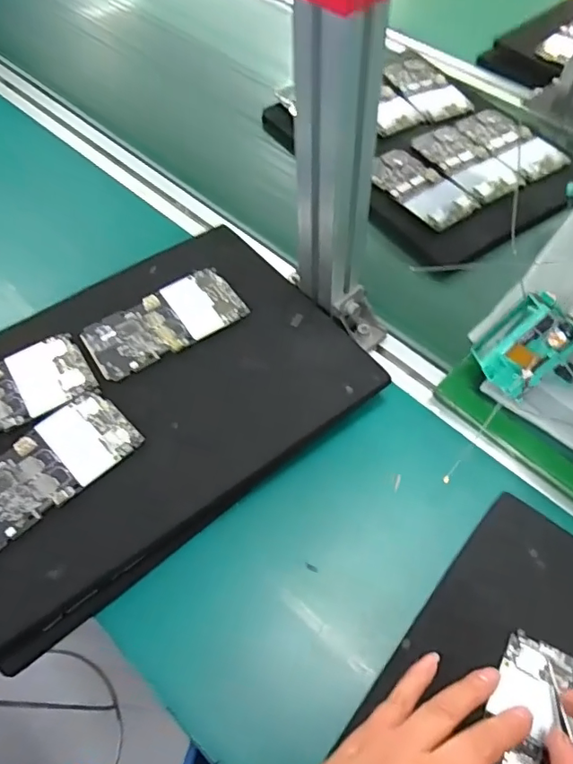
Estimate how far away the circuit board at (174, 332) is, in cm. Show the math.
Edge pixels: (92, 359), (232, 289)
Real size ~ 13.4 cm
Size in pixels = sqrt((232 - 92)**2 + (359 - 289)**2) = 157 px
Focal length ~ 520 px
Depth = focal length * real size / size in pixels = 520 * 13.4 / 157 = 44.4 cm
